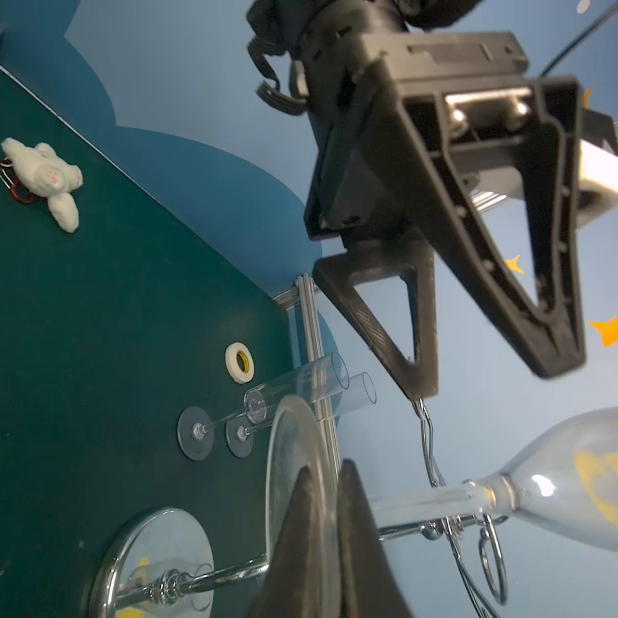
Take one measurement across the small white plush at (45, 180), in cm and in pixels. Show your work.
Real size ≈ 5.1 cm
Edges: (32, 192), (65, 162)
Size in pixels = √((65 - 32)² + (192 - 162)²) = 45 px
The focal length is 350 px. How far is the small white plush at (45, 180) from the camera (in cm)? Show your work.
Distance = focal length × real size / size in pixels = 350 × 5.1 / 45 = 39.7 cm
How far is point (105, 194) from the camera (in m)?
0.54
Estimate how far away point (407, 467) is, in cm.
65.5
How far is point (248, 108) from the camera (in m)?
0.62
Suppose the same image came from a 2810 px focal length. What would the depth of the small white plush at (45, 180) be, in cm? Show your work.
Distance = focal length × real size / size in pixels = 2810 × 5.1 / 45 = 318.5 cm
